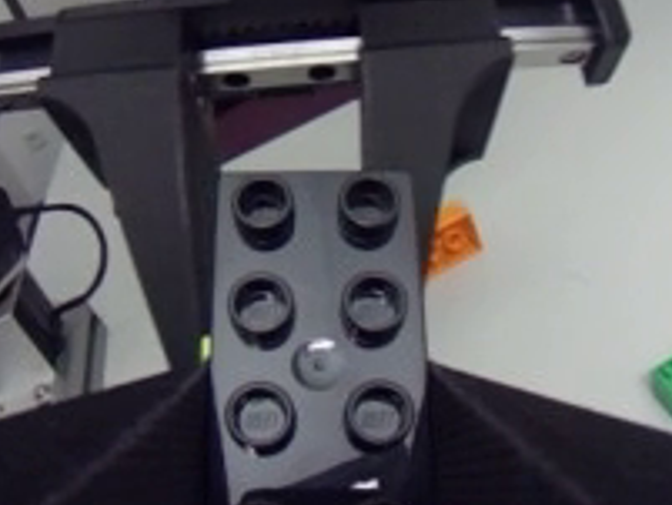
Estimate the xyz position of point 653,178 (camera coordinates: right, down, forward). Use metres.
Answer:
(0.208, -0.045, 0.467)

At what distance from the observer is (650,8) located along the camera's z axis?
66.5cm

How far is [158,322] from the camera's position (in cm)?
14.0

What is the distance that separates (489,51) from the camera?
0.144 meters

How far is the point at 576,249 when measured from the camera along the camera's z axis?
445 mm

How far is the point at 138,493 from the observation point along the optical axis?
0.073 meters

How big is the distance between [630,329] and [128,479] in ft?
1.163

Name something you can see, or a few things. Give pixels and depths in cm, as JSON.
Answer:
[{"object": "black brick", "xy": [322, 372], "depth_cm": 10.4}]

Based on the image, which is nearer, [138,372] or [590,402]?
[590,402]

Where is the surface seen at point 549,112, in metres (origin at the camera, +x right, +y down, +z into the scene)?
(0.172, -0.110, 0.586)

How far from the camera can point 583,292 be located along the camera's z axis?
16.33 inches

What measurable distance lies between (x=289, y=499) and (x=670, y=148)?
0.462 meters

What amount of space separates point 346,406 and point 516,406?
27 mm

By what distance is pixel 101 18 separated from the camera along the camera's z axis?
153mm

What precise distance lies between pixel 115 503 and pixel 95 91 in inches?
3.95

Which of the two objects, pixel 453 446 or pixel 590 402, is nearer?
pixel 453 446

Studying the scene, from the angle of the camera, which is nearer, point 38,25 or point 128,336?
point 38,25

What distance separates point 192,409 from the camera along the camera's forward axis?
9.4 centimetres
